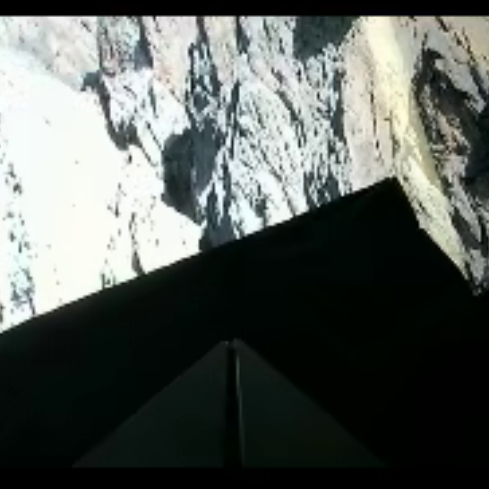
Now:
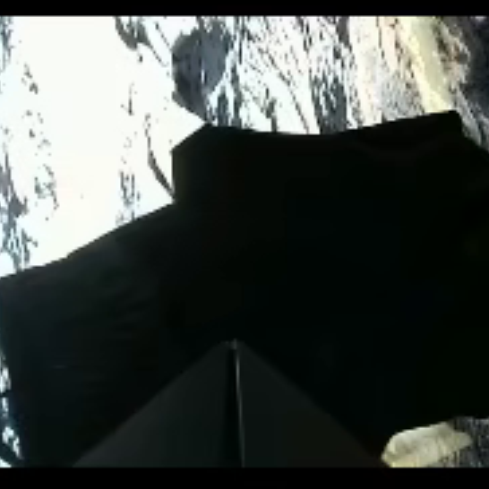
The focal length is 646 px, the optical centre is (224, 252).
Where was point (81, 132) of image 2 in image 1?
[65, 235]
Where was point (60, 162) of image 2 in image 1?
[41, 266]
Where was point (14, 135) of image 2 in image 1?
out of view
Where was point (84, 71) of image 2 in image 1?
[70, 171]
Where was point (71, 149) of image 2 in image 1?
[53, 252]
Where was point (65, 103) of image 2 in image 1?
[49, 204]
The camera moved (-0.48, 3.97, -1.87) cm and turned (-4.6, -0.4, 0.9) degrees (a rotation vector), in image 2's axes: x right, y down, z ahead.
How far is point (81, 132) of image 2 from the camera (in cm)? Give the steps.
In image 1: (65, 235)
Lens distortion: small
Corrected for the turn = (65, 235) rotated by (4.6, 0.4, -0.9) degrees = (68, 185)
Disparity in y = 185 - 132 = 53 px
Pixels from centre = 185 - 252 = -67 px
Depth = (focal length * move down - pixels from centre * move ahead) / disparity = (646 * 3.97 - (-67) * (-1.87)) / 53 = (2564.62 - 125.29) / 53 = 2439.33 / 53 = 46.0 cm
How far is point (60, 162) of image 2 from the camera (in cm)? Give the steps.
In image 1: (41, 266)
Lens distortion: small
Corrected for the turn = (41, 266) rotated by (4.6, 0.4, -0.9) degrees = (45, 217)
Disparity in y = 217 - 162 = 55 px
Pixels from centre = 217 - 252 = -35 px
Depth = (focal length * move down - pixels from centre * move ahead) / disparity = (646 * 3.97 - (-35) * (-1.87)) / 55 = (2564.62 - 65.45) / 55 = 2499.17 / 55 = 45.4 cm
